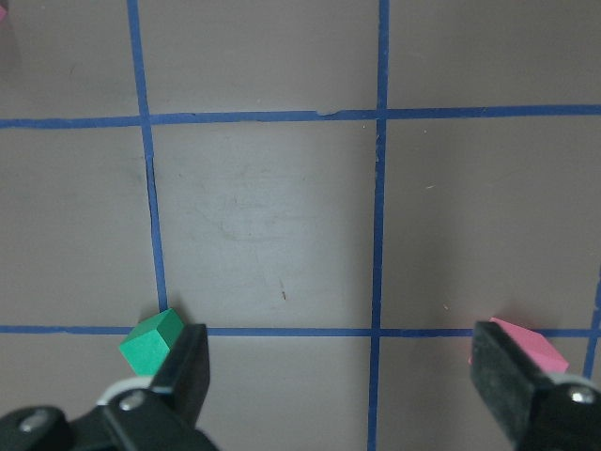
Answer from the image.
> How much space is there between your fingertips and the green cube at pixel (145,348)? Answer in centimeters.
35.1 cm
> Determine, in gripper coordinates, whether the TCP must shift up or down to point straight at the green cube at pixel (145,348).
down
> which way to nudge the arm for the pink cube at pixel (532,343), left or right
right
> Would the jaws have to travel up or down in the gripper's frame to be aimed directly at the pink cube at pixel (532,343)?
down
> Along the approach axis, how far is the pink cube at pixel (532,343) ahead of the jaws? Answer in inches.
10.5 in
